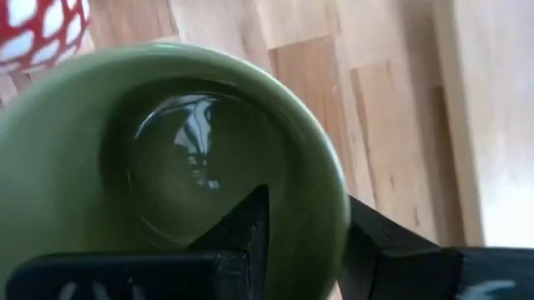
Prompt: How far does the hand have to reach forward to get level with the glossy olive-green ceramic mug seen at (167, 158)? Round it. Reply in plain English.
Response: For the fingertips to be even with the glossy olive-green ceramic mug seen at (167, 158), the arm must advance 0.03m.

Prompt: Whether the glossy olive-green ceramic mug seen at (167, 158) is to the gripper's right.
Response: no

